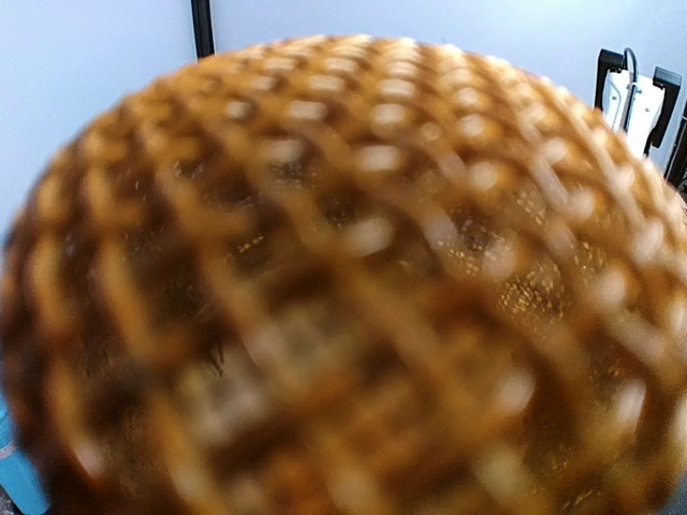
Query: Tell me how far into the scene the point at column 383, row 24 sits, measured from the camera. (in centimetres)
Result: 58.1 cm.
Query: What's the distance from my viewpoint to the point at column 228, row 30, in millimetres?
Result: 665 mm.
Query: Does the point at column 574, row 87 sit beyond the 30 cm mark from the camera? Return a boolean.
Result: True
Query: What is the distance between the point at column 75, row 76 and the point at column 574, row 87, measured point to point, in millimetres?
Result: 854 mm.
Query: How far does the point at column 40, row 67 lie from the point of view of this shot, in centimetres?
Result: 35.5 cm.
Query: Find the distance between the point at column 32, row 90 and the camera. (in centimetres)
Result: 35.6 cm.
